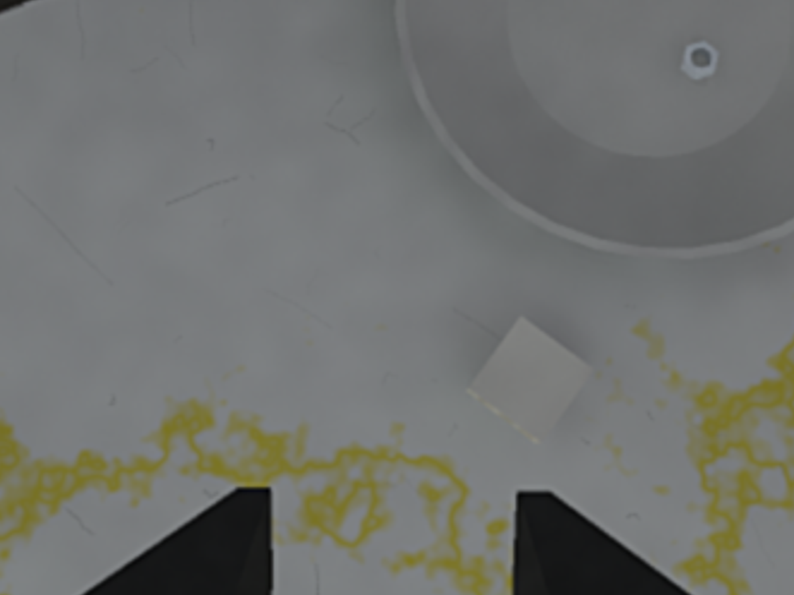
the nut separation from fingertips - 0.229 meters
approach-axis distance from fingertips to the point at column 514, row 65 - 0.205 meters
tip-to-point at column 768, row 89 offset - Right 0.113 meters, up 0.040 meters, forward 0.200 meters
